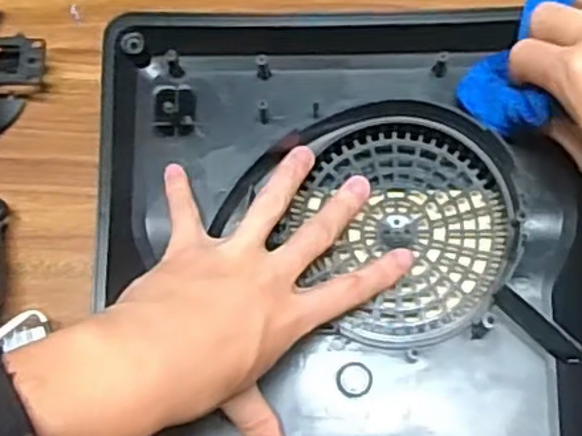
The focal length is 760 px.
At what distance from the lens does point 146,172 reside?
1.433 feet

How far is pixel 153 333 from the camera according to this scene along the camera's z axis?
0.319 m

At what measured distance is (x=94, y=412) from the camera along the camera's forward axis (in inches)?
11.45

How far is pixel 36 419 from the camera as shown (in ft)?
0.915

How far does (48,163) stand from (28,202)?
0.028m

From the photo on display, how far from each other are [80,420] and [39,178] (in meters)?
0.229

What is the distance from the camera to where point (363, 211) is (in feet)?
1.439

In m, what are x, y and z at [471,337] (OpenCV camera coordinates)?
(0.100, 0.066, 0.410)

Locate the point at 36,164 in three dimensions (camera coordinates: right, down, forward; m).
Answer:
(-0.156, -0.031, 0.483)

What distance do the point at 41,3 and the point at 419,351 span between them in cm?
32.1

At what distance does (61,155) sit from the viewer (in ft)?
1.597

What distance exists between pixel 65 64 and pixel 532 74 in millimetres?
286

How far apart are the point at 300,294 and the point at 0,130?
23.1cm

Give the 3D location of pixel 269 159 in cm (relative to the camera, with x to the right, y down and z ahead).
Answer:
(-1.1, -3.1, 42.4)

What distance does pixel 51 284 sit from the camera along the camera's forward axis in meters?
0.455

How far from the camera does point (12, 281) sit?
1.485 feet

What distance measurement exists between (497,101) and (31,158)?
11.07 inches

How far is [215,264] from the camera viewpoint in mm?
371
